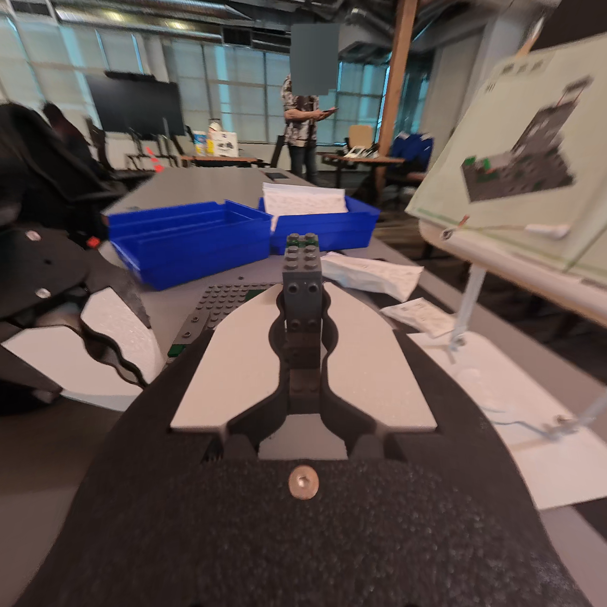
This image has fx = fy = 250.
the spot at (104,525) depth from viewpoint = 47 millimetres
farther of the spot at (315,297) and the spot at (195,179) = the spot at (195,179)
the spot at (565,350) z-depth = 1454 millimetres
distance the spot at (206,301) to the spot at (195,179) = 1343 millimetres
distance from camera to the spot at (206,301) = 221 millimetres
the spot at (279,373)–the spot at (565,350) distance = 2054 millimetres
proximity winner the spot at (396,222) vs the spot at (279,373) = the spot at (279,373)
